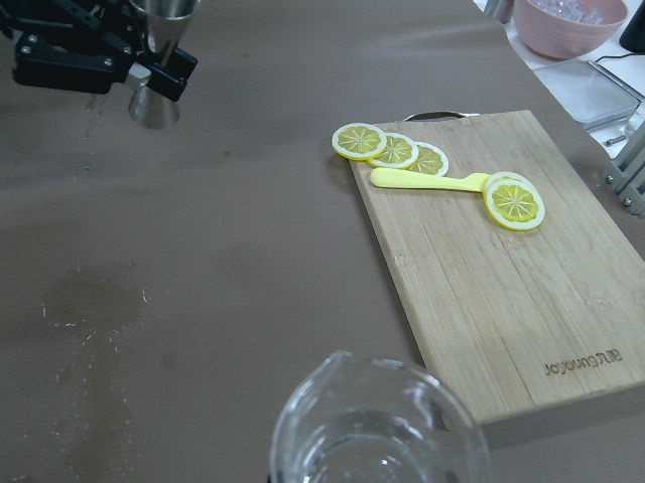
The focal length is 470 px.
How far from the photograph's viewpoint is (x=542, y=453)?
1.115 ft

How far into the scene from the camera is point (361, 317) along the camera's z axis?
396mm

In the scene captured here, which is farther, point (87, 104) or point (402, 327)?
point (87, 104)

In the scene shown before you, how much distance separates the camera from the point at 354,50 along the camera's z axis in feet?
2.122

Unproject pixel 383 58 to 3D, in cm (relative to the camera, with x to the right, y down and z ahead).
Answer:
(8.2, -24.9, 64.0)

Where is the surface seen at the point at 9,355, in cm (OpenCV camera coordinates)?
(-23.7, 8.8, 35.1)

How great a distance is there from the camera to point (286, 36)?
2.146 feet

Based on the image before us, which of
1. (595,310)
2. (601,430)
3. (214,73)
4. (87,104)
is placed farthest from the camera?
(214,73)

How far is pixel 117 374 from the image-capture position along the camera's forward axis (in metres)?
0.349

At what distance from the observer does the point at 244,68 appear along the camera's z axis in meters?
0.600

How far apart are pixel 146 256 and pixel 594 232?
0.423m

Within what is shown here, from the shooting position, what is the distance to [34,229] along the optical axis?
42.1cm

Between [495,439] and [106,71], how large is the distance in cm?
39.1

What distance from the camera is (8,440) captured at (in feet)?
1.035

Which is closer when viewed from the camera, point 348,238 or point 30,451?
point 30,451

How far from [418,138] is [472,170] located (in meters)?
0.069

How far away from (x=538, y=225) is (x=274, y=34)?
44.1 cm

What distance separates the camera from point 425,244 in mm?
428

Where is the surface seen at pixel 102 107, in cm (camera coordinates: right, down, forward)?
(-25.3, -15.2, 53.2)

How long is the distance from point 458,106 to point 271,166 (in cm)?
25.9

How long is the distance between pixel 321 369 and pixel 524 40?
30.07 inches

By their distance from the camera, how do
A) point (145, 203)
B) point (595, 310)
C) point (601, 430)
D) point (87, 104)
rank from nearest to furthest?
point (601, 430) → point (595, 310) → point (145, 203) → point (87, 104)

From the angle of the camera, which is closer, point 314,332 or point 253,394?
point 253,394
